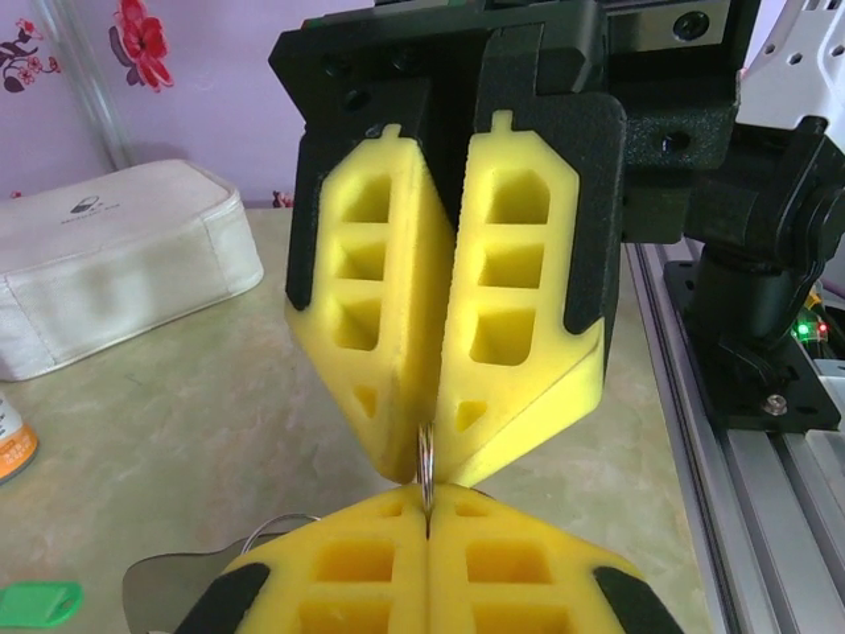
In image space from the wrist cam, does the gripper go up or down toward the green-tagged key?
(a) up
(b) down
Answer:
(b)
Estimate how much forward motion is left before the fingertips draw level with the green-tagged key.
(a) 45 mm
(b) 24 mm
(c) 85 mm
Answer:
(c)
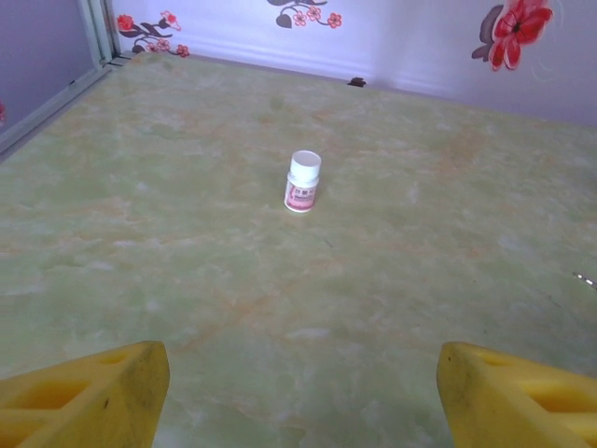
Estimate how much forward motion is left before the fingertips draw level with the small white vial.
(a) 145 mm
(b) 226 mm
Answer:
(b)
